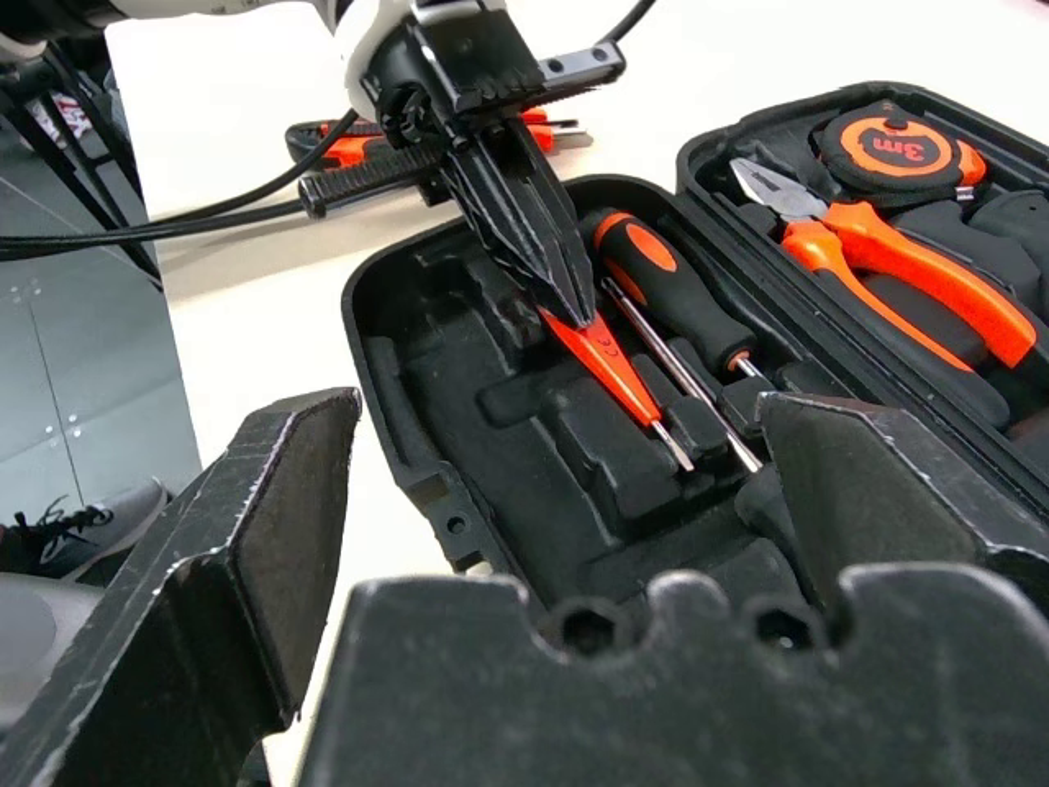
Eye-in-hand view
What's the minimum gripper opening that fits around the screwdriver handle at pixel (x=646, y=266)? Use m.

around 0.021 m

